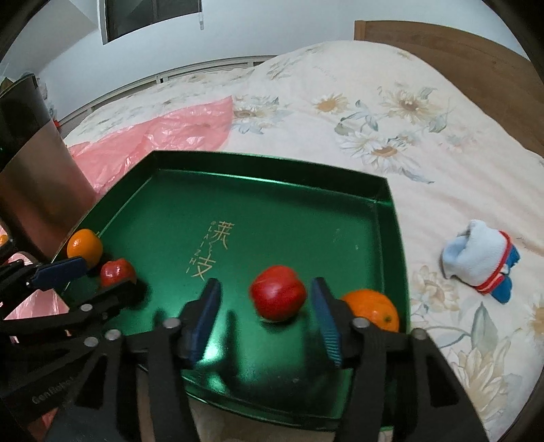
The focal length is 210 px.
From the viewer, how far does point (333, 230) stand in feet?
0.603

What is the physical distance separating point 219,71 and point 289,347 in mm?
1335

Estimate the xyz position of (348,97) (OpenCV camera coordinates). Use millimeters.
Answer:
(184, -295, 380)

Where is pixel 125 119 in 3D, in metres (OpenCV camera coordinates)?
(-0.474, -0.362, 0.511)

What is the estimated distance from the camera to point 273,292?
10.5cm

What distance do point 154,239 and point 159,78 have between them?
6.282 ft

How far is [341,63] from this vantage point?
44.3cm

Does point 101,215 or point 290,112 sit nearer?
point 101,215

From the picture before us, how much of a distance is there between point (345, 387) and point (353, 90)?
1.761 ft

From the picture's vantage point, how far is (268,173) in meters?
0.227

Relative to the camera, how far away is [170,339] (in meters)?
0.063

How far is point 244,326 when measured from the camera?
129 mm

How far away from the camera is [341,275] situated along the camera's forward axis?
153 millimetres

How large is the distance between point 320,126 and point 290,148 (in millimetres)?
105

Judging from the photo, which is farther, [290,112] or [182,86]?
[182,86]

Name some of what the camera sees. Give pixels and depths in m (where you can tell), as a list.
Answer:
- rolled sock (479, 262)
- floral quilt (374, 112): 0.340 m

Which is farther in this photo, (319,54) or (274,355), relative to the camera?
(319,54)

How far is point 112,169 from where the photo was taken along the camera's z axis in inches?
10.97
